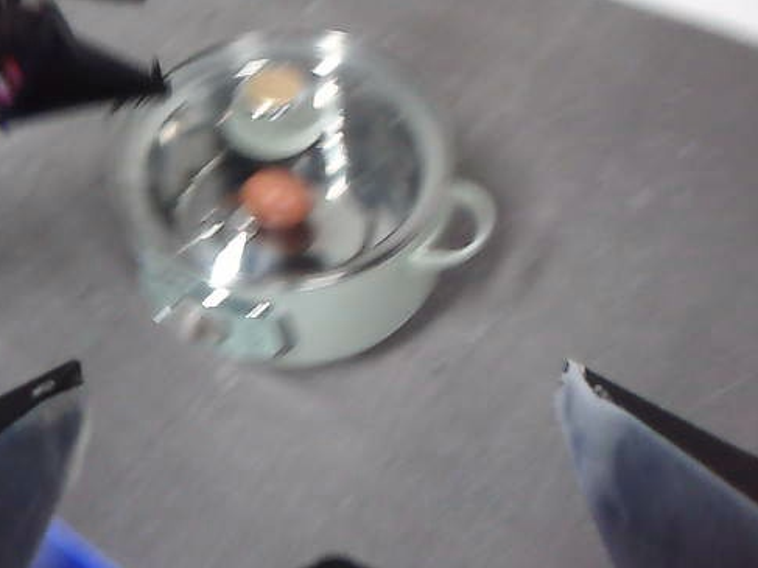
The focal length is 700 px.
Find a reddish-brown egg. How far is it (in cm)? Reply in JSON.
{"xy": [276, 195], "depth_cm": 52.9}
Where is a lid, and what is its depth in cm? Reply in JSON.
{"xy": [262, 148], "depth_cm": 46.3}
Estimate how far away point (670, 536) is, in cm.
9.9
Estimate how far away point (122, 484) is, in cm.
50.5
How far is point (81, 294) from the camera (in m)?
0.597
